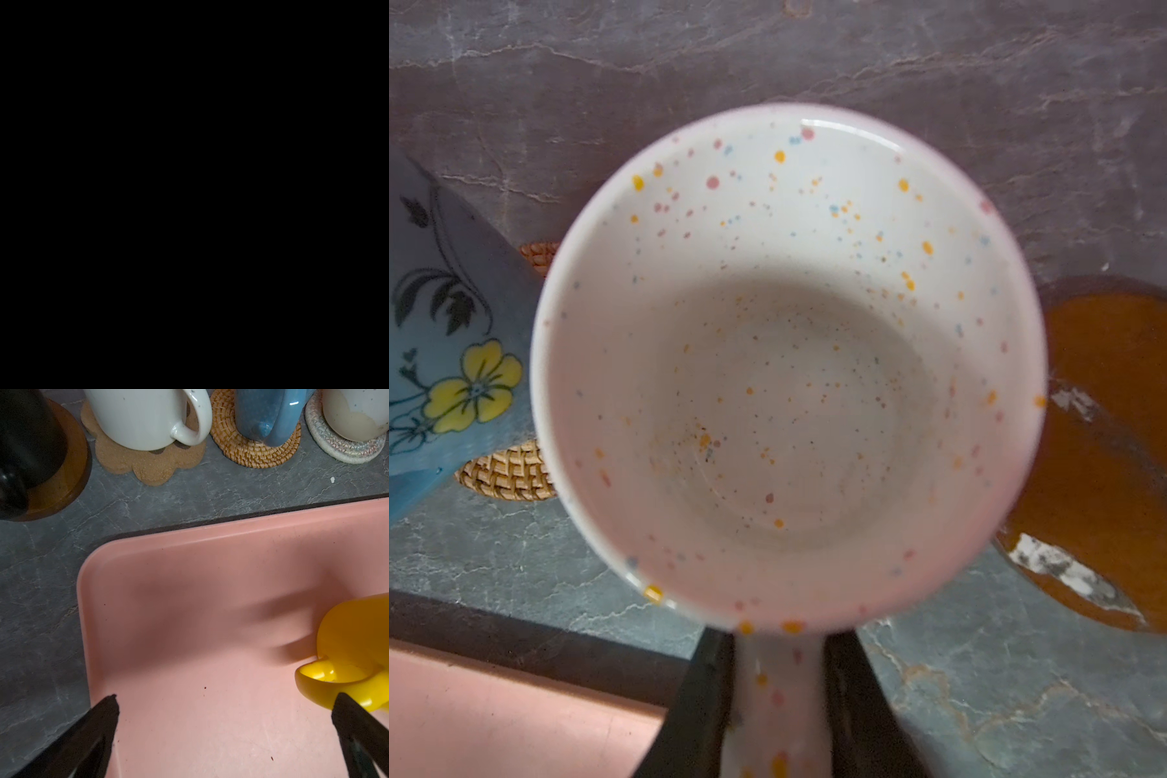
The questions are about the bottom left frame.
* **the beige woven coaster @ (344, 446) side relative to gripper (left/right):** Right.
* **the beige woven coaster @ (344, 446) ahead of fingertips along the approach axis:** 23.0 cm.
